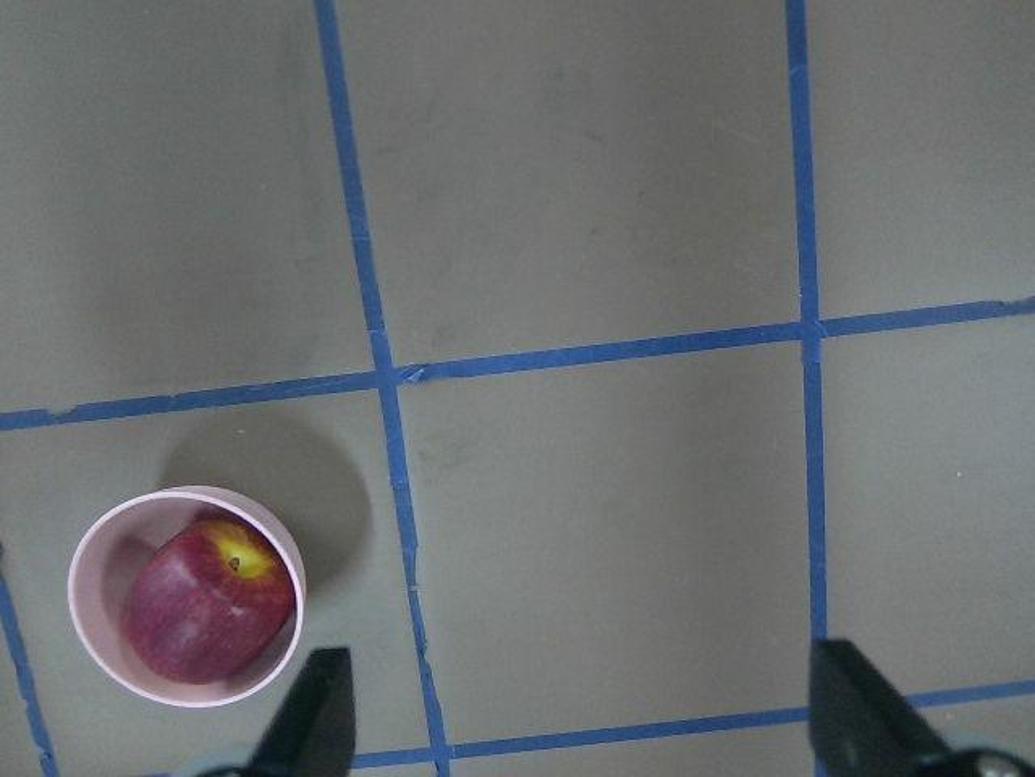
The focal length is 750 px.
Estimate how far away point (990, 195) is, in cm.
39.9
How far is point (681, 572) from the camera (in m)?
0.441
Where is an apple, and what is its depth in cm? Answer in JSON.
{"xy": [214, 598], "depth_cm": 37.1}
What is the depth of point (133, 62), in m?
0.379
